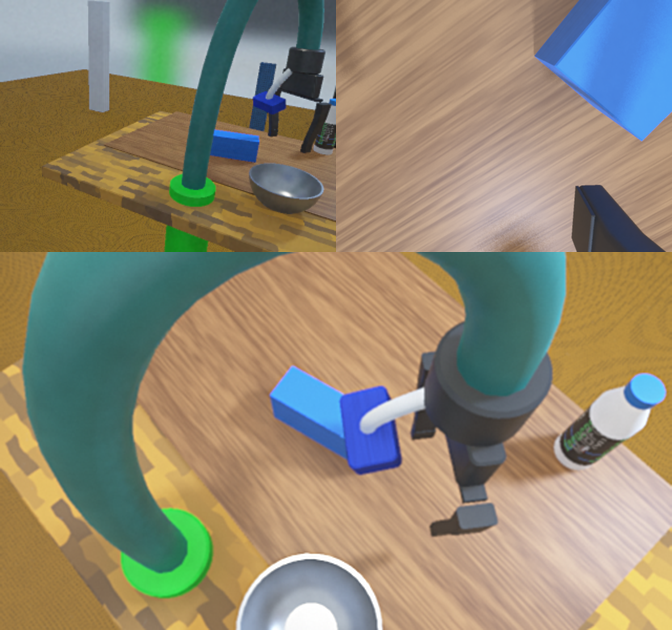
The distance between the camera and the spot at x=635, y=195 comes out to 17.0 centimetres.
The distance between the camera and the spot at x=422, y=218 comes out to 17.2 centimetres.
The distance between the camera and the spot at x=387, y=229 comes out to 17.4 centimetres.
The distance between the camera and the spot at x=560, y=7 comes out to 13.5 centimetres.
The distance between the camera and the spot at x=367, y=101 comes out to 14.8 centimetres.
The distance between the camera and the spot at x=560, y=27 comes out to 12.8 centimetres.
